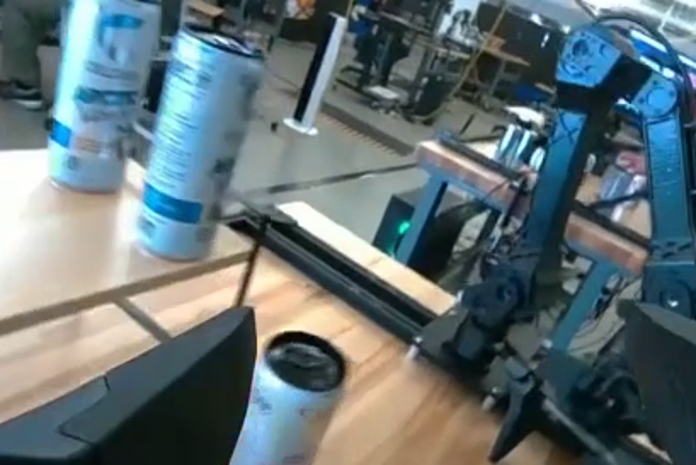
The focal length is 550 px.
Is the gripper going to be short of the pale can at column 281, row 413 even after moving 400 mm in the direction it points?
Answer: No.
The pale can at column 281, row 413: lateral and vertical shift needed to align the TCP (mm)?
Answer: Left 79 mm, then down 153 mm.
